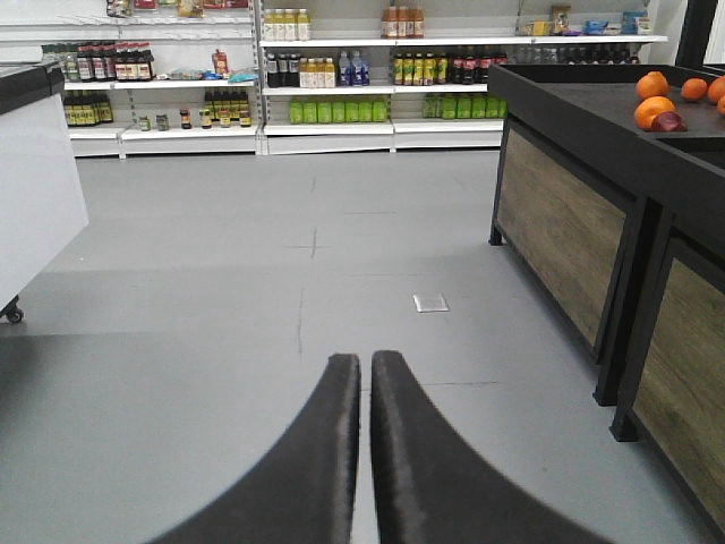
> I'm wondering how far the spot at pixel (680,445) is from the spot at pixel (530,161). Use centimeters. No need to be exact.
~112 cm
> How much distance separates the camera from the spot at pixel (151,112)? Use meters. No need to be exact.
About 4.16 m from the camera.
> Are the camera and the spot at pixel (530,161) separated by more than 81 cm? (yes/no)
yes
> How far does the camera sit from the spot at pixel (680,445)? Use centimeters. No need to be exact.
Its depth is about 116 cm.
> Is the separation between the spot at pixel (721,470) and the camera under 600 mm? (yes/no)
no
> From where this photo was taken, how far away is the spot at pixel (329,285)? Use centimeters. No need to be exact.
Roughly 222 cm.
